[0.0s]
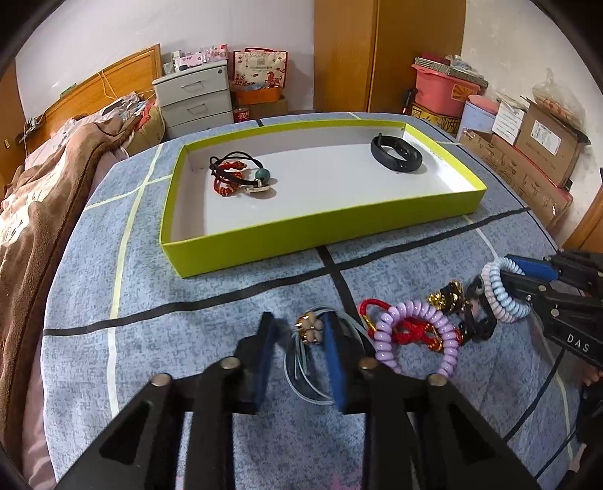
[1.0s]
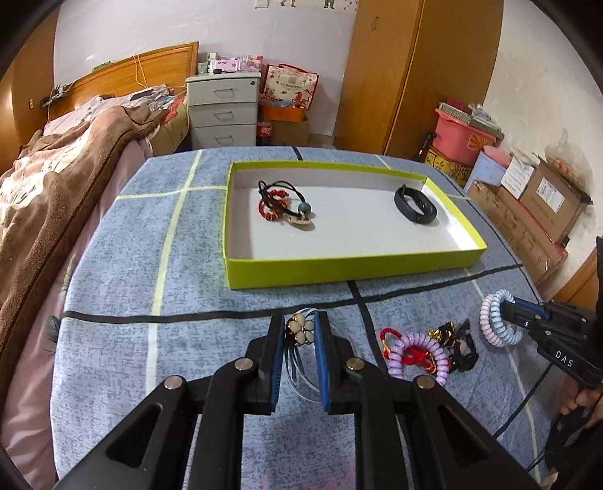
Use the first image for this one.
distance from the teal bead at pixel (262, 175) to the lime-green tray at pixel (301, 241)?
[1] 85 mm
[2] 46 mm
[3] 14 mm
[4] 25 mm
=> [1] 85 mm
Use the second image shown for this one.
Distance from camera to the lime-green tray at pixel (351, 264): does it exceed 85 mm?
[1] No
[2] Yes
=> [2] Yes
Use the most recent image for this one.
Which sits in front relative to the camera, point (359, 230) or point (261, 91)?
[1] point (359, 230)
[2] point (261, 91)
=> [1] point (359, 230)
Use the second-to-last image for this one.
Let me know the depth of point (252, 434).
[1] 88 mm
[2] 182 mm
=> [1] 88 mm
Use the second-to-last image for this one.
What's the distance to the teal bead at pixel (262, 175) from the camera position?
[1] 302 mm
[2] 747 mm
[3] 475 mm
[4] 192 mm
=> [4] 192 mm
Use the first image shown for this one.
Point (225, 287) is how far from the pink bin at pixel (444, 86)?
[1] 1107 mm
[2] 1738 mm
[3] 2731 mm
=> [1] 1107 mm
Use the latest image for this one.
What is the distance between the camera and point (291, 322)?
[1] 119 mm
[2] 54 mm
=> [1] 119 mm
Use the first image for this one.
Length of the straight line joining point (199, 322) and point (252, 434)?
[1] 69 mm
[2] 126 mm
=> [1] 69 mm
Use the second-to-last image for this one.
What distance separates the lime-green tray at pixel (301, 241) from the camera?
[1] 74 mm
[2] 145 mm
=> [2] 145 mm
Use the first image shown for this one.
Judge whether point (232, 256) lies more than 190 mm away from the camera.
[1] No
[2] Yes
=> [1] No
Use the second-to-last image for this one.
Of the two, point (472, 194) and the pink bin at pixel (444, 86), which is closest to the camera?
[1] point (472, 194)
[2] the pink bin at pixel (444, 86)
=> [1] point (472, 194)
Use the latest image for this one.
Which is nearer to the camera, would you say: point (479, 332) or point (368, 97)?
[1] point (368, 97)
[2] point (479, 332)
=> [2] point (479, 332)
